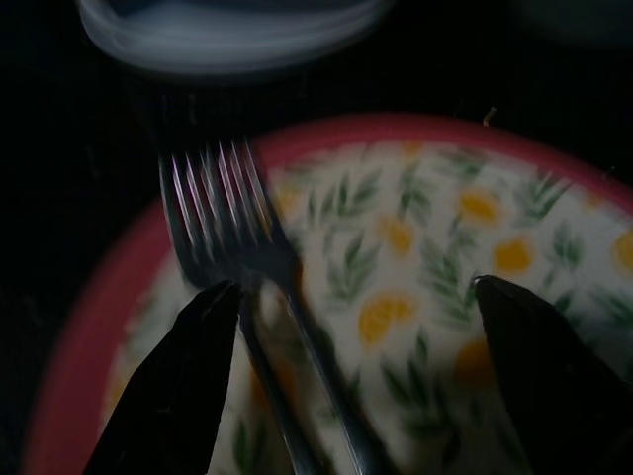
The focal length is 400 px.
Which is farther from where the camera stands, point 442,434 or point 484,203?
point 484,203

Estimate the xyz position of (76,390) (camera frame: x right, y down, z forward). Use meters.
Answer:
(-0.073, 0.046, 0.120)

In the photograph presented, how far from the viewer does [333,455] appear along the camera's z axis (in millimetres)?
109

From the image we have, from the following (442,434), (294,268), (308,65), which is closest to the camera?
(442,434)

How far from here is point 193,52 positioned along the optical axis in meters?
0.253

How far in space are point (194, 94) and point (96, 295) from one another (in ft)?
0.476

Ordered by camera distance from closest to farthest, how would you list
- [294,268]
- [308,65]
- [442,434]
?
[442,434], [294,268], [308,65]

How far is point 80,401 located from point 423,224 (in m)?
0.130

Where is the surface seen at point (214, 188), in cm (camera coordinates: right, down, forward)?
(-4.3, -2.0, 16.5)

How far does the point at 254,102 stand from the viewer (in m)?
0.235

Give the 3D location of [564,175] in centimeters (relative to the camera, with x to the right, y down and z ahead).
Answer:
(10.0, -2.5, 16.4)

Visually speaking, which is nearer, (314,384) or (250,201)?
(314,384)

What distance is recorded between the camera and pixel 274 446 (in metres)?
0.112

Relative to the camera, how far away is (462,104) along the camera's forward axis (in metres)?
0.234

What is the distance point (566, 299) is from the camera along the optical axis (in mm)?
138

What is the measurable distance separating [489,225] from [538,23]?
0.682 ft

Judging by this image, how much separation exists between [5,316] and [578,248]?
0.683 ft

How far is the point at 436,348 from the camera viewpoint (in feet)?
0.417

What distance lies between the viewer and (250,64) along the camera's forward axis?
25.2cm

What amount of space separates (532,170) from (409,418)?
114 mm

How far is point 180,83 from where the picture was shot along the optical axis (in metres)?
0.247

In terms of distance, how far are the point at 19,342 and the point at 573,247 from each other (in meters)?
0.197

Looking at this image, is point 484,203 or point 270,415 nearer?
point 270,415
